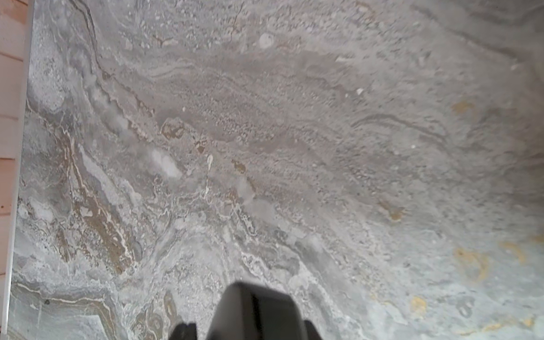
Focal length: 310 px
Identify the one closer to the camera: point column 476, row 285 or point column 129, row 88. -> Point column 476, row 285 is closer.
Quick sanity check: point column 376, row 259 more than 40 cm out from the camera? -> no
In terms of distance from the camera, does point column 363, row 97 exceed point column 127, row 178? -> no
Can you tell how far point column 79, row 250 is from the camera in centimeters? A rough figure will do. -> I'd say 26 cm.
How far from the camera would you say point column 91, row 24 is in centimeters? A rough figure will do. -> It's 26 cm away.
